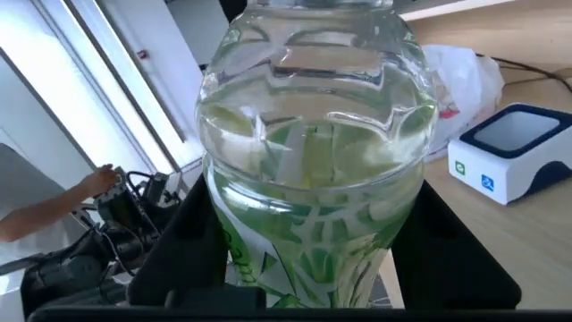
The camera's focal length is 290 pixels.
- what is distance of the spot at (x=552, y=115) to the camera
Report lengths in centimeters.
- about 33.8 cm
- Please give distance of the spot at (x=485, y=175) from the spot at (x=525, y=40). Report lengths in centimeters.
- about 44.9 cm
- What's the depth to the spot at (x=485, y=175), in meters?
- about 0.350 m
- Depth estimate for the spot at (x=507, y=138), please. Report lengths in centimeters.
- about 35.0 cm
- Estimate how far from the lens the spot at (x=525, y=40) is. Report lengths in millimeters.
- about 601 mm
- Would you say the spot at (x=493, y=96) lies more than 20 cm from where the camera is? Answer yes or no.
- yes
